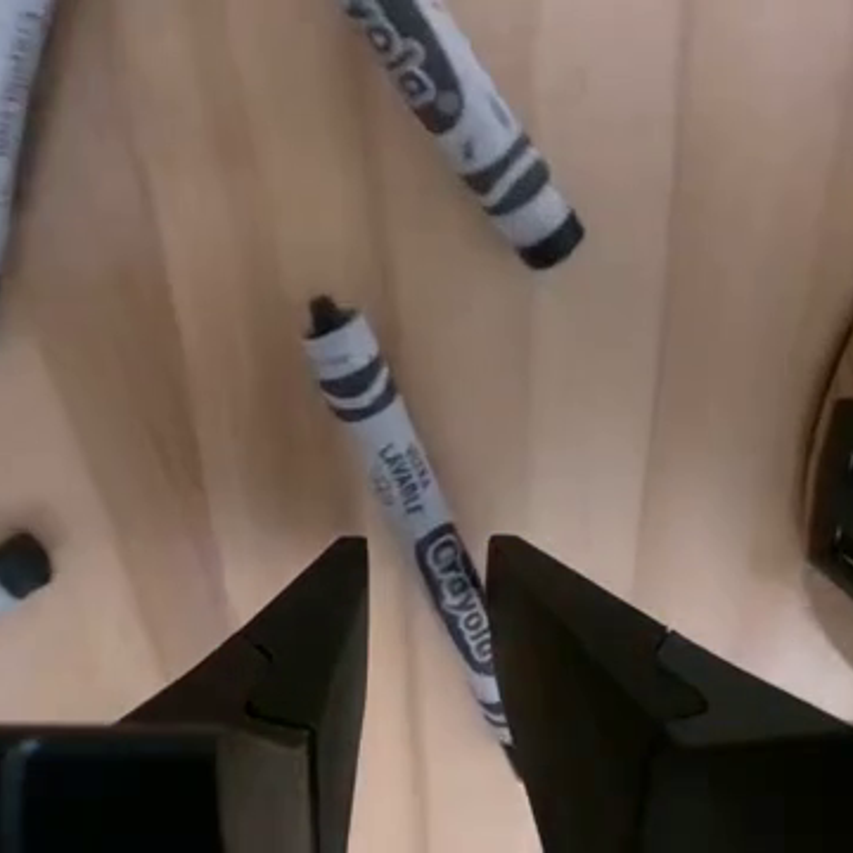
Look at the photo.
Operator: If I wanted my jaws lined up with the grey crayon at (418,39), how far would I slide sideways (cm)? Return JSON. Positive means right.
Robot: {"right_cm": -0.5}
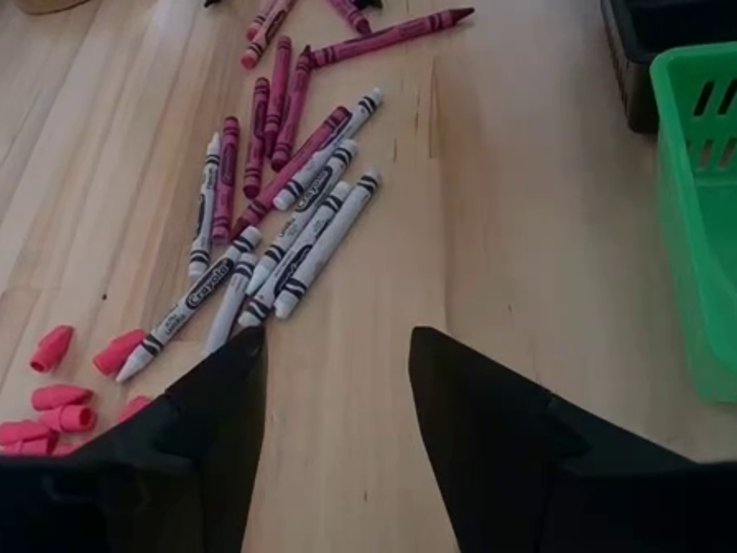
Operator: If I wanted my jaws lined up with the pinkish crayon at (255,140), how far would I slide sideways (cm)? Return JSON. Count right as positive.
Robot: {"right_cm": -3.1}
